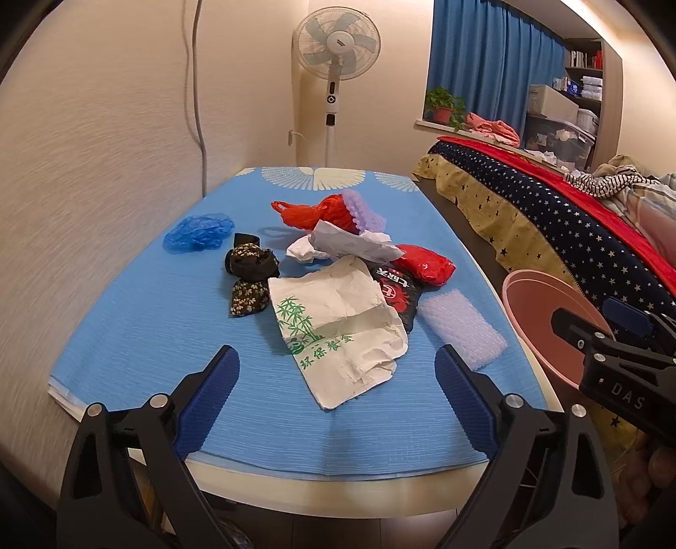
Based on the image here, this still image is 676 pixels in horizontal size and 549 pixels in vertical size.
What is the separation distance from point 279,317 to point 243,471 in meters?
0.120

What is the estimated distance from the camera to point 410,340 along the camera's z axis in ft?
0.725

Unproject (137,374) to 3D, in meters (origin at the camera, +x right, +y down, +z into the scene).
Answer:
(-0.168, 0.083, 0.158)

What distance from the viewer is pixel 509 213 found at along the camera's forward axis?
0.540m

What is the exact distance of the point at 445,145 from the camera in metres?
0.963

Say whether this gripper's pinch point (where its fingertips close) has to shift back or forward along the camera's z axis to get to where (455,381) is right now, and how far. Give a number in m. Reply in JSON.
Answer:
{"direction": "back", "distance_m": 0.044}

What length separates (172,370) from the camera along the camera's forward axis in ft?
0.562

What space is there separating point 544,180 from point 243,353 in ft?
2.241

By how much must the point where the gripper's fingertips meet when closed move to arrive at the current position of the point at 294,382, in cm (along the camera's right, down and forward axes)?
(-3.3, 4.5, 5.1)

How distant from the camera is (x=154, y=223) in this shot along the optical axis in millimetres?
307

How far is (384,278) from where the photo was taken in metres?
0.264

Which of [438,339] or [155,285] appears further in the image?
[155,285]

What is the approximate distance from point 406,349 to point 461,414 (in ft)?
0.430

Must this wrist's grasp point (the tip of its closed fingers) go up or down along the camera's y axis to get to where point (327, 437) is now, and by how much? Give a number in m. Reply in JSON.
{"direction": "down", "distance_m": 0.071}

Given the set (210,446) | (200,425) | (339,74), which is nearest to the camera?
(200,425)

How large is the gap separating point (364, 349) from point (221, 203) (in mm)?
384

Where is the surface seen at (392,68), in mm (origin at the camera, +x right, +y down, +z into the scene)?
(327, -1260, 1182)

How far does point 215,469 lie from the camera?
0.117 meters

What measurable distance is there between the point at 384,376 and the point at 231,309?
148mm

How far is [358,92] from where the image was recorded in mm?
1282

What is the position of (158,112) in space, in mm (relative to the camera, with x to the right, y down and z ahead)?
(-255, -231, 247)

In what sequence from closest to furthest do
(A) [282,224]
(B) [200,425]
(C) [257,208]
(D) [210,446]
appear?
(B) [200,425]
(D) [210,446]
(A) [282,224]
(C) [257,208]

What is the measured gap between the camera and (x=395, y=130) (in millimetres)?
1436

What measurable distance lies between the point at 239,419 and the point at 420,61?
183.4cm

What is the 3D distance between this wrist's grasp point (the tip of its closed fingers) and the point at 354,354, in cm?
6.5

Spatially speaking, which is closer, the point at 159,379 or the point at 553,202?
the point at 159,379

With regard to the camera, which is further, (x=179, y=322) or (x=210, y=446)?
(x=179, y=322)
